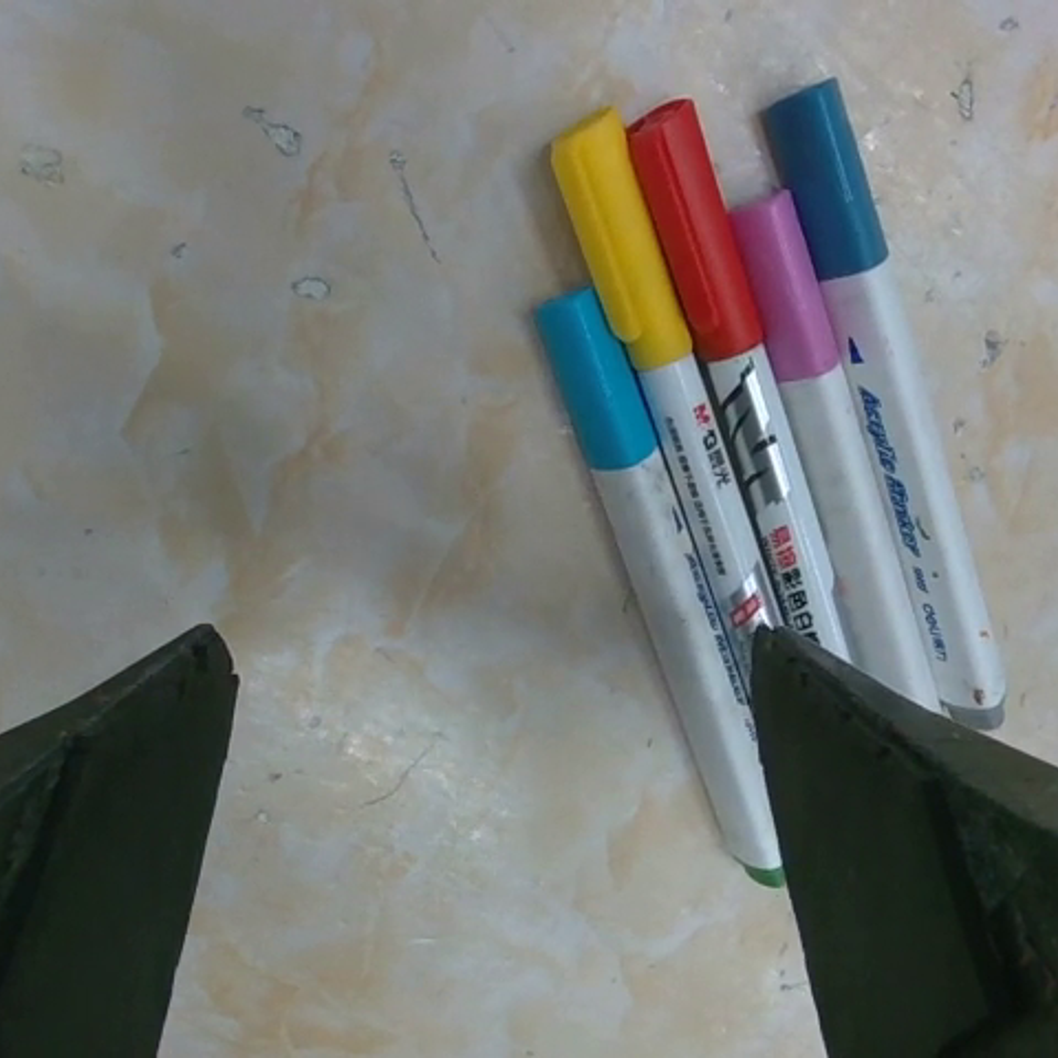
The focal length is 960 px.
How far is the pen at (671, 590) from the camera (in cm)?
17.3
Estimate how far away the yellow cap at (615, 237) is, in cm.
15.0
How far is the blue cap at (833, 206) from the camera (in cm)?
15.2
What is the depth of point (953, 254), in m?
0.17
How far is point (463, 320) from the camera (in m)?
0.17
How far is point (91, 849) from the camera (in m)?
0.10
